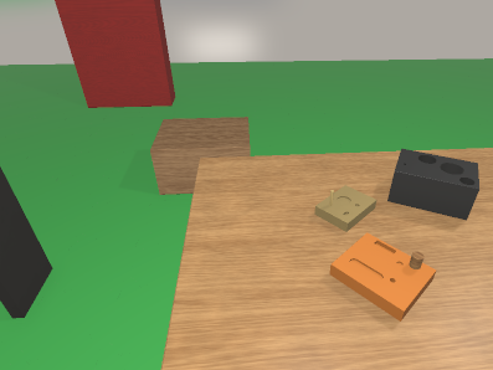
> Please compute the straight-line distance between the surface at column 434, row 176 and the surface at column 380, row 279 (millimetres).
258
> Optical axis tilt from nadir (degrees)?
56
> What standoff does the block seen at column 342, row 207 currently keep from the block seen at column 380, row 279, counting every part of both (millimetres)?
39
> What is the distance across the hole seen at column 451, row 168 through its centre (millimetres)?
46
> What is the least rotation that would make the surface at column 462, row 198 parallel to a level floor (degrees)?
90
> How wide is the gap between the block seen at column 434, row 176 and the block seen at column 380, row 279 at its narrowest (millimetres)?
144
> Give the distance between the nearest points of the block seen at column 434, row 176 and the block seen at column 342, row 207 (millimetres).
40
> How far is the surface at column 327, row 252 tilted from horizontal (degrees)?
0
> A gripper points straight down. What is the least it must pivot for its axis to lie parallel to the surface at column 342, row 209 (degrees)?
87
